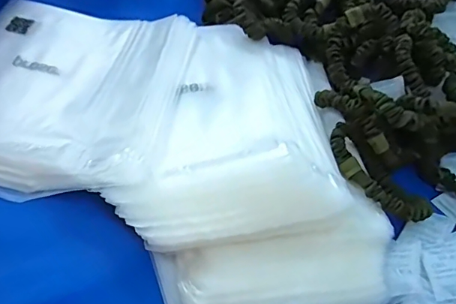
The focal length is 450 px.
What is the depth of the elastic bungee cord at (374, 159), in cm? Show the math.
Edges: (412, 95), (413, 222)
True size ~ 9.9 cm
Size in the image = sqrt((413 - 412)**2 + (222 - 95)**2) = 127 px
Distance = focal length * true size / size in the image = 450 * 9.9 / 127 = 35.1 cm
